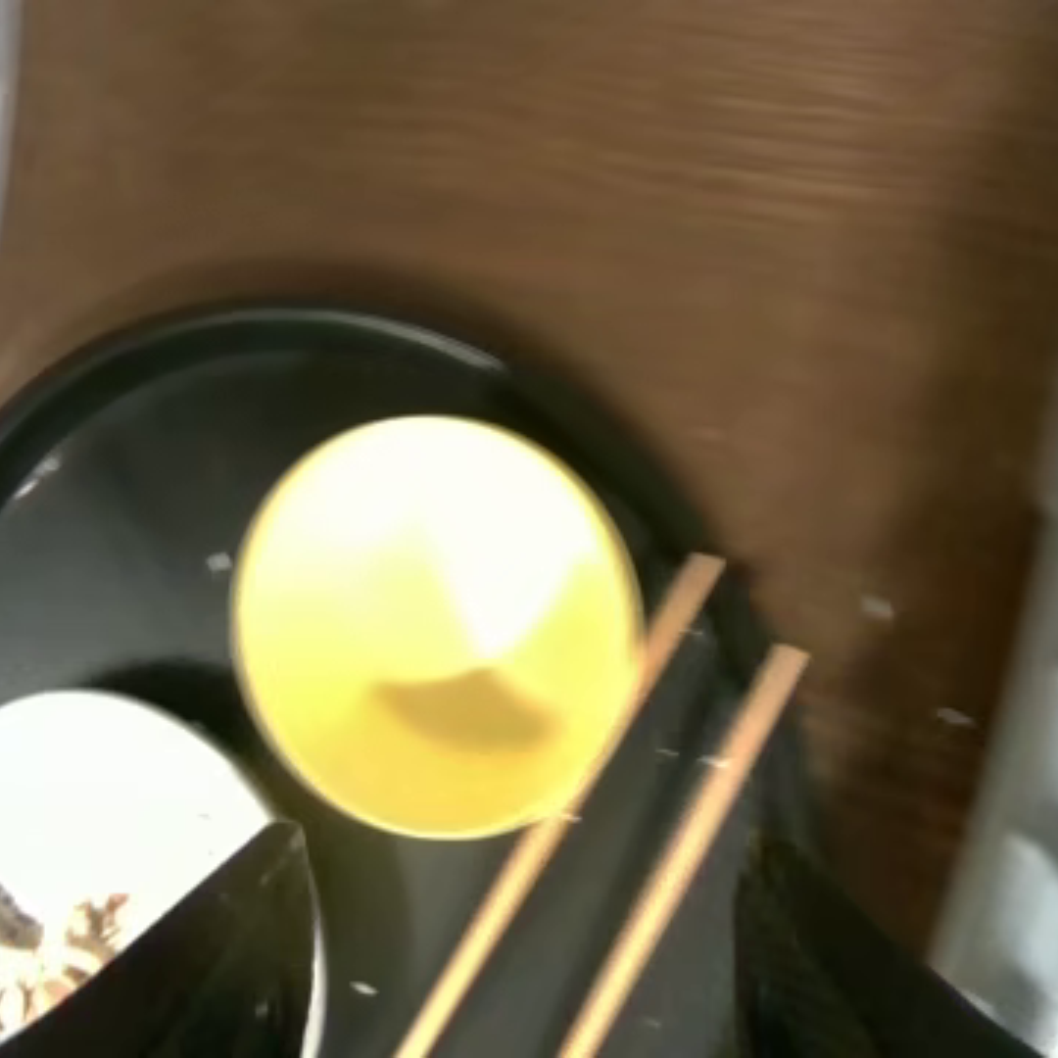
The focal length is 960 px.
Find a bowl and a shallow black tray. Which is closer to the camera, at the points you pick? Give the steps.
Bowl: pixel (439, 618), depth ≈ 31.2 cm
Shallow black tray: pixel (60, 586), depth ≈ 37.3 cm
Comparison: 31.2 < 37.3
Answer: bowl
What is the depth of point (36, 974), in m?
0.367
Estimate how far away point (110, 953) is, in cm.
35.2
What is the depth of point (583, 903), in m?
0.311
